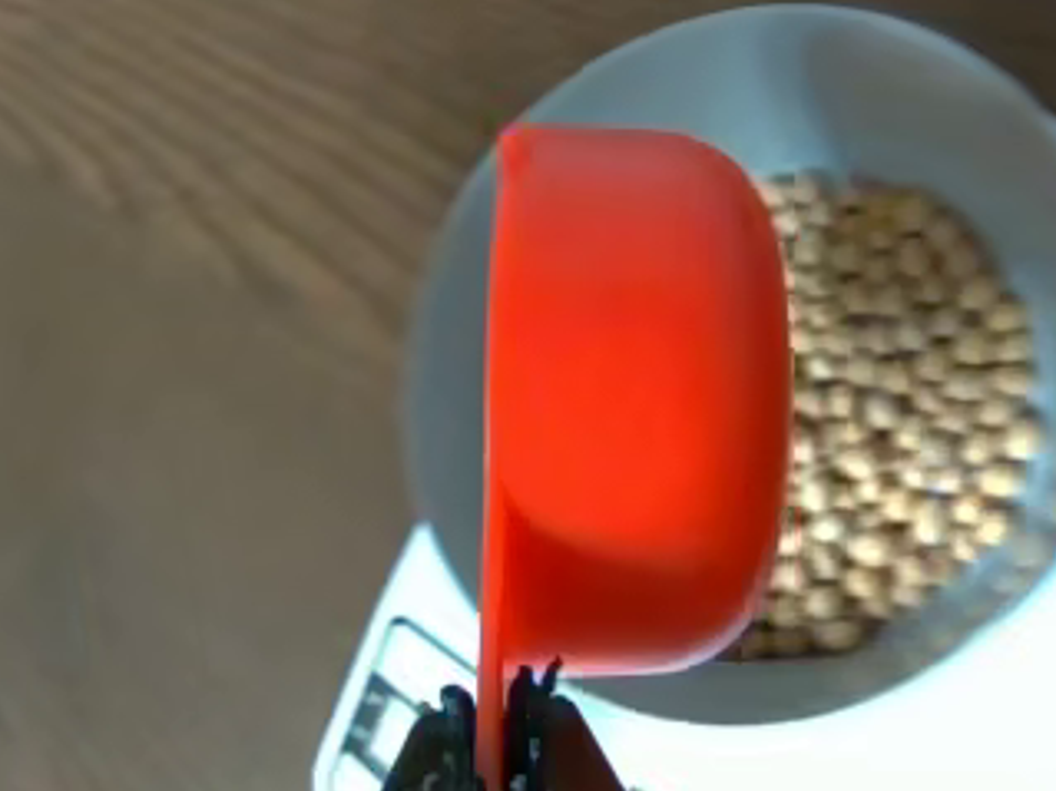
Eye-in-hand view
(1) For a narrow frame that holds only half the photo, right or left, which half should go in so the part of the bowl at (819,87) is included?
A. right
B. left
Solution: A
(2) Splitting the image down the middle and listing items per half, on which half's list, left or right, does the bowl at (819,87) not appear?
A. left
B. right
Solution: A
